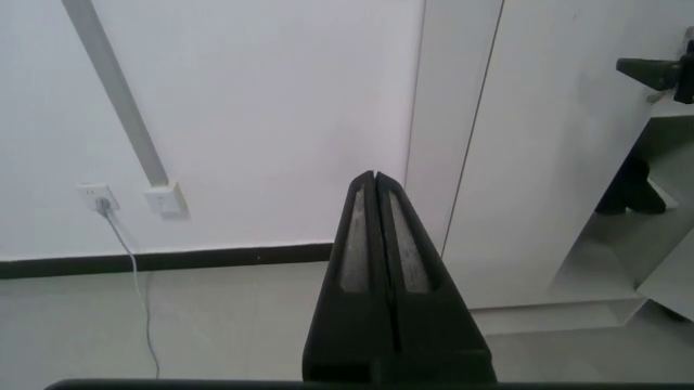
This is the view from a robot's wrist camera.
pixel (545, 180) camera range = 18.7 inches
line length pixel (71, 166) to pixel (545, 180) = 32.6 inches
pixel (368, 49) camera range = 23.3 inches
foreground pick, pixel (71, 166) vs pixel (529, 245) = pixel (529, 245)
